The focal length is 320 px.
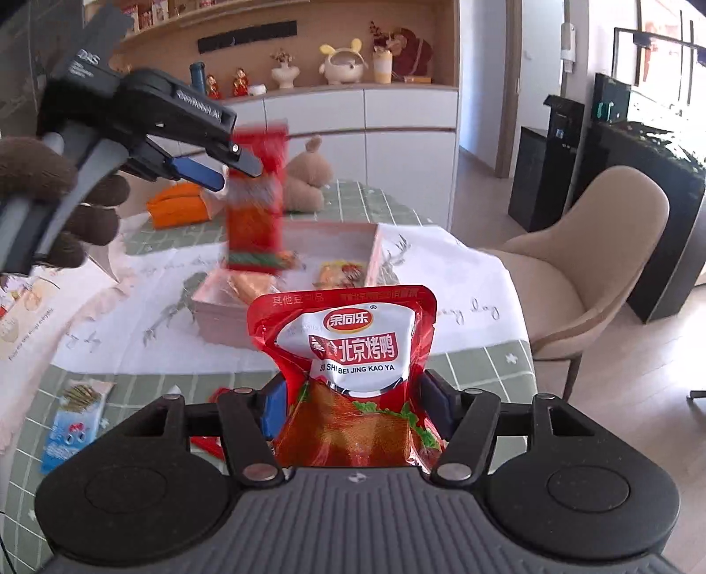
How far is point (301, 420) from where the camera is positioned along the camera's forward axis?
0.379 ft

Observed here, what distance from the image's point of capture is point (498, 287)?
1.445ft

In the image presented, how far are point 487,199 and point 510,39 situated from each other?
1587 millimetres

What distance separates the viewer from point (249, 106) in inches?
45.09

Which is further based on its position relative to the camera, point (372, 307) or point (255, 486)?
point (372, 307)

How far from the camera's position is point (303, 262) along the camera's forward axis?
1.597 feet

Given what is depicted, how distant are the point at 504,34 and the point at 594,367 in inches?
109.03

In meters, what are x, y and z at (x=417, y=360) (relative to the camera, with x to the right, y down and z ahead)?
(0.025, 0.025, 0.129)

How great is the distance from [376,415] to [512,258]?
3.596ft

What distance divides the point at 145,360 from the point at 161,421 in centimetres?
36.0

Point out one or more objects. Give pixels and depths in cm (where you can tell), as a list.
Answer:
- white printed cloth (441, 282): 45.3 cm
- blue snack packet (70, 423)
- blurred red packet (256, 198): 27.1 cm
- beige chair (595, 265): 77.3 cm
- brown glove (33, 169)
- red snack pouch (348, 375): 12.2 cm

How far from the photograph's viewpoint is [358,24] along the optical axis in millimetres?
1156

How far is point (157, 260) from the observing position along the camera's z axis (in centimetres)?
53.6

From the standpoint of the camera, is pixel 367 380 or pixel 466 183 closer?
pixel 367 380

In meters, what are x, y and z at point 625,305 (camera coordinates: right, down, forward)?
(1.587, 0.048, 1.461)

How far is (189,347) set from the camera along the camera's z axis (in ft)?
1.229

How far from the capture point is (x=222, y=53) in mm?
1160
